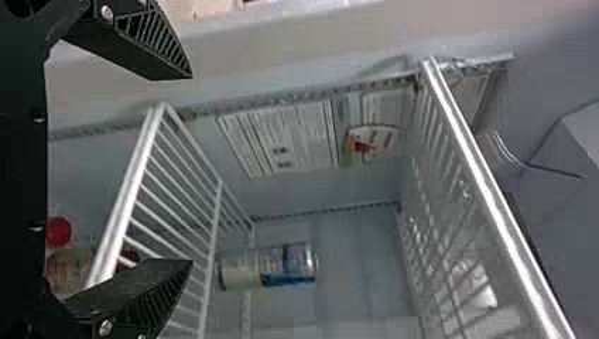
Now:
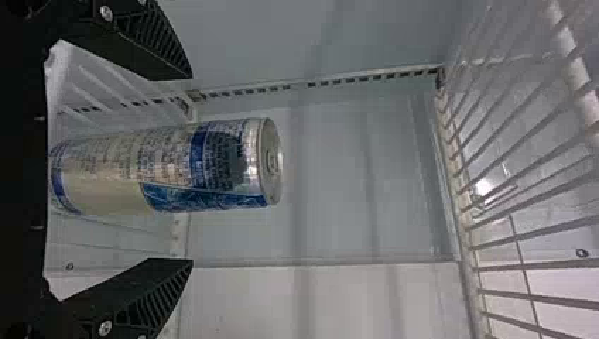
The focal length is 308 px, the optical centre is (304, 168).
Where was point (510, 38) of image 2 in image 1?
[416, 200]
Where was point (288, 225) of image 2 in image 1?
[315, 299]
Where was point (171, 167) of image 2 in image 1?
[273, 264]
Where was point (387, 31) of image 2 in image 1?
[365, 186]
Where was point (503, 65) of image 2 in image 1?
[416, 211]
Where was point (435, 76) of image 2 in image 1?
[396, 206]
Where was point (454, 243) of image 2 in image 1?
[416, 306]
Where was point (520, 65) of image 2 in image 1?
[420, 214]
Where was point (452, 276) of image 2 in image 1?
[416, 324]
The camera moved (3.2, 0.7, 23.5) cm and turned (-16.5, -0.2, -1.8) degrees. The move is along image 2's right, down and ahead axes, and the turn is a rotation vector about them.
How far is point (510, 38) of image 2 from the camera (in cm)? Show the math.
Match in image 1: (416, 200)
Lens distortion: small
With the camera's turn undone = (416, 200) rotated by (16.5, 0.2, 1.8) degrees = (419, 114)
Parallax in x = 419 - 510 = -91 px
Pixels from centre = 419 - 304 = 115 px
Depth = (focal length * move right - pixels from centre * move ahead) / parallax = (308 * 3.2 - 115 * 23.5) / (-91) = (985.6 - 2702.5) / (-91) = -1716.9 / (-91) = 18.9 cm
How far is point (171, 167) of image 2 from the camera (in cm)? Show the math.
Match in image 1: (273, 264)
Lens distortion: small
With the camera's turn undone = (273, 264) rotated by (16.5, 0.2, 1.8) degrees = (274, 171)
Parallax in x = 274 - 171 = 103 px
Pixels from centre = 274 - 304 = -30 px
Depth = (focal length * move right - pixels from centre * move ahead) / parallax = (308 * 3.2 - (-30) * 23.5) / 103 = (985.6 - (-705)) / 103 = 1690.6 / 103 = 16.4 cm
